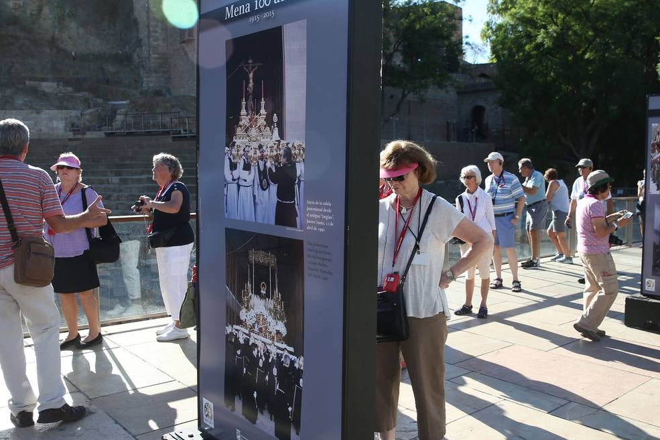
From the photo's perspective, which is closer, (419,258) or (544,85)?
(419,258)

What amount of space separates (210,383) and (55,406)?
5.52ft

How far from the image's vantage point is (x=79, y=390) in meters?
5.14

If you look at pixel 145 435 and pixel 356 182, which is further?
pixel 145 435

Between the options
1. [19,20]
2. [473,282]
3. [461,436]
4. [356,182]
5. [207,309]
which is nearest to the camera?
[356,182]

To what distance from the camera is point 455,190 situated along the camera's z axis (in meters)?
35.0

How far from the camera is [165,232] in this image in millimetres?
6265

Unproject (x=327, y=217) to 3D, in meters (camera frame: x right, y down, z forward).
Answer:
(-0.01, -0.01, 2.54)

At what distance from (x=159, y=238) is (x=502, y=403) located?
3506mm

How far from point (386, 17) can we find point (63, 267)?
37.5 meters

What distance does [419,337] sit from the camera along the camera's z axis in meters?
3.43

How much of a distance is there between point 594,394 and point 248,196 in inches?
138

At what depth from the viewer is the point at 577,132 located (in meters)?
38.9

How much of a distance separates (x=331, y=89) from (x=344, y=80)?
0.28 ft

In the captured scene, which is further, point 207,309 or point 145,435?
point 145,435

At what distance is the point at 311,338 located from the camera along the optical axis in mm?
2678

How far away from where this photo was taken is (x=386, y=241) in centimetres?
349

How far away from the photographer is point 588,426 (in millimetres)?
4387

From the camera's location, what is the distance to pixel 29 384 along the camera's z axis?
442cm

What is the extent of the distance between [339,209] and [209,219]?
109 centimetres

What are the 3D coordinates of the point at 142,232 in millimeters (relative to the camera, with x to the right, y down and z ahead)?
(-2257, 142, 7709)

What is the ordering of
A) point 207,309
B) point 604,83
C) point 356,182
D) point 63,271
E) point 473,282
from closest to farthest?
point 356,182
point 207,309
point 63,271
point 473,282
point 604,83

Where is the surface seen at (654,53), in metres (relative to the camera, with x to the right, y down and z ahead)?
(18.57, -9.50, 35.61)
